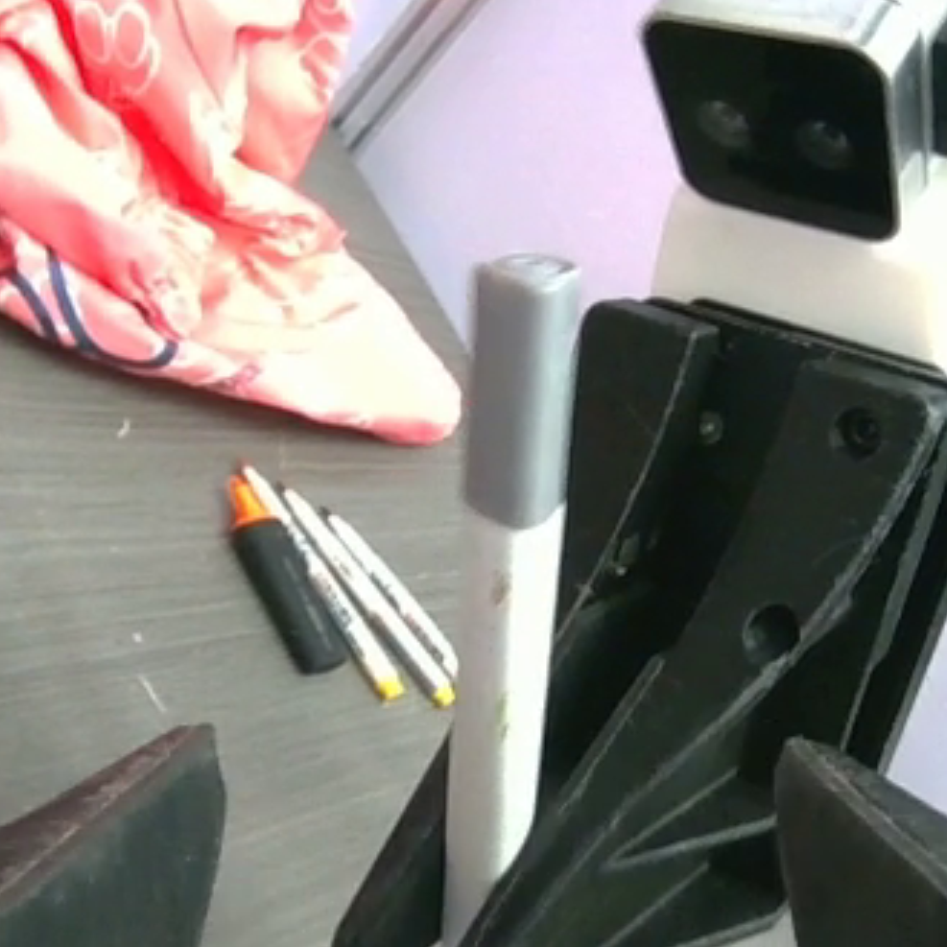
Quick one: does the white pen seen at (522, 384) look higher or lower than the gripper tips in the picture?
In the picture, the white pen seen at (522, 384) appears higher than the gripper tips.
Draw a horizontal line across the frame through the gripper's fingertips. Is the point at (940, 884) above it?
No.
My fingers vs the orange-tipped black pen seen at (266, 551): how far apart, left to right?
I need to move sideways to line up with the orange-tipped black pen seen at (266, 551), and the move is 11 centimeters to the left.
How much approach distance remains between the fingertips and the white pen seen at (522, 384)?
Moving straight along its axis, the tool tip reaches the level of the white pen seen at (522, 384) after 2 centimeters.
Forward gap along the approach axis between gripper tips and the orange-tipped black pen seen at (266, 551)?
In the pointing direction, the distance still to close between the jaws and the orange-tipped black pen seen at (266, 551) is 26 centimeters.
